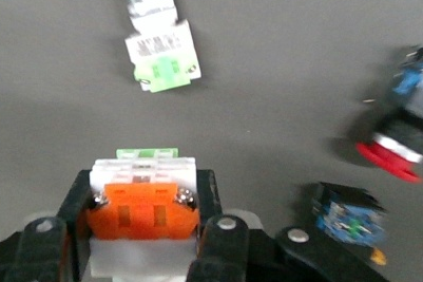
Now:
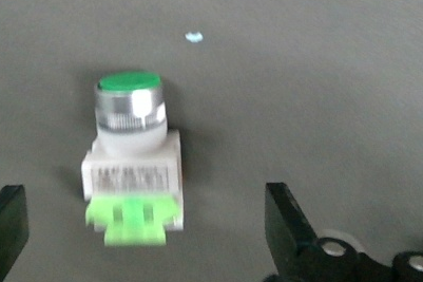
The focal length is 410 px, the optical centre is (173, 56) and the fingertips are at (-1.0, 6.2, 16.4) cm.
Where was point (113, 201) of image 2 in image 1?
[151, 61]
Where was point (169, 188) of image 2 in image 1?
[185, 45]
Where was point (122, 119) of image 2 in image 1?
[146, 6]
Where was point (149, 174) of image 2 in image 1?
[170, 38]
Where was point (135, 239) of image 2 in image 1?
[170, 84]
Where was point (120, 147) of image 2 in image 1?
[149, 24]
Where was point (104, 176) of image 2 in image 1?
[142, 45]
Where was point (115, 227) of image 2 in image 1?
[155, 79]
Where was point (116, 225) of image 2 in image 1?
[156, 77]
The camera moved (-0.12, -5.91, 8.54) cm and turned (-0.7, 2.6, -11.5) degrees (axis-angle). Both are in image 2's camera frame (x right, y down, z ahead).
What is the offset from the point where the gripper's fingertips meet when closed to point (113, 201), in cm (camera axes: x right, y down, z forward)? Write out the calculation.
Same point in image 1: (151, 61)
Lens distortion: small
Without the rotation = (151, 61) rotated by (0.7, -2.6, 11.5) degrees = (132, 50)
Parallax in y = 50 - 201 = -151 px
Pixels from centre = 50 - 56 = -6 px
Depth = (focal length * move down - pixels from centre * move ahead) / parallax = (410 * (-5.91) - (-6) * 8.54) / (-151) = (-2423.1 - (-51.24)) / (-151) = -2371.86 / (-151) = 15.7 cm
Right of the camera = (x - centre x) * depth / focal length = (113 - 173) * 15.7 / 410 = -2.3 cm
Down from the camera = (y - centre y) * depth / focal length = (201 - 56) * 15.7 / 410 = 5.6 cm
From the fingertips = (right, down, depth) - fingertips = (-2.3, 5.6, 15.7) - (-1.0, 6.2, 16.4) = (-1.3, -0.6, -0.7) cm
Between the fingers? yes
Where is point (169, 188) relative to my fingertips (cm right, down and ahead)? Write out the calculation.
Same point in image 1: (185, 45)
Lens distortion: small
Without the rotation = (185, 45) rotated by (0.7, -2.6, 11.5) degrees = (169, 41)
Parallax in y = 41 - 188 = -147 px
Pixels from centre = 41 - 56 = -15 px
Depth = (focal length * move down - pixels from centre * move ahead) / parallax = (410 * (-5.91) - (-15) * 8.54) / (-147) = (-2423.1 - (-128.1)) / (-147) = -2295 / (-147) = 15.6 cm
Right of the camera = (x - centre x) * depth / focal length = (169 - 173) * 15.6 / 410 = -0.2 cm
Down from the camera = (y - centre y) * depth / focal length = (188 - 56) * 15.6 / 410 = 5.0 cm
From the fingertips = (right, down, depth) - fingertips = (-0.2, 5.0, 15.6) - (-1.0, 6.2, 16.4) = (0.8, -1.2, -0.8) cm
Between the fingers? maybe
